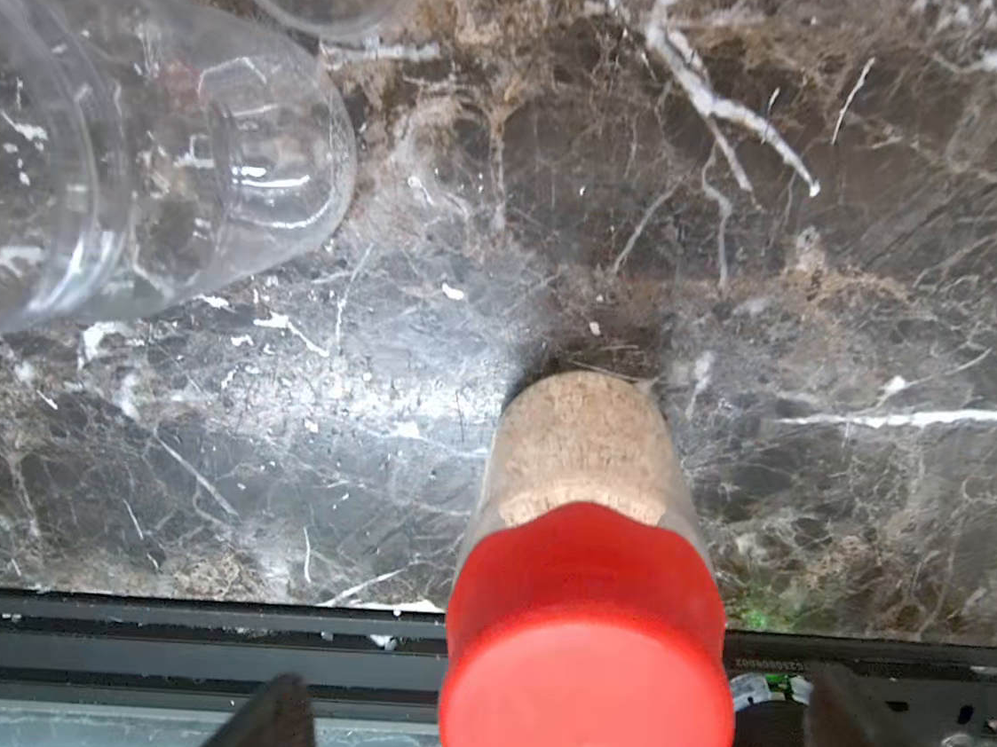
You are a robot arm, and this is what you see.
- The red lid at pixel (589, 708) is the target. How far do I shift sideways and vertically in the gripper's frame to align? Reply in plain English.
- To center the red lid at pixel (589, 708) on the tool axis, the gripper moves 0.5 centimetres to the right and 2.8 centimetres down.
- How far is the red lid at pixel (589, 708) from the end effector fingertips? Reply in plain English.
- Measured from the fingertips, the red lid at pixel (589, 708) is 3.4 centimetres away.
